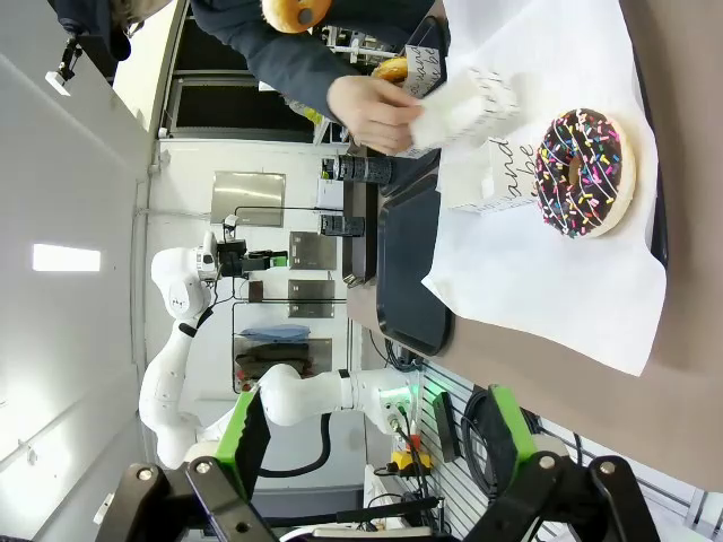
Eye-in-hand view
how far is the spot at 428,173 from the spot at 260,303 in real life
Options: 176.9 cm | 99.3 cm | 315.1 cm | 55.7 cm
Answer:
315.1 cm
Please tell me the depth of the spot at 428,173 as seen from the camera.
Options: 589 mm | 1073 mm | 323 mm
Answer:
589 mm
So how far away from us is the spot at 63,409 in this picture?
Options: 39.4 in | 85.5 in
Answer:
85.5 in
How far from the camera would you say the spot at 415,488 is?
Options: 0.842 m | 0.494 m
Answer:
0.842 m
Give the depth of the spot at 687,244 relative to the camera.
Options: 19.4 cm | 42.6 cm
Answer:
19.4 cm
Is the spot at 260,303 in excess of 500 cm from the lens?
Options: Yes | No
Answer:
No
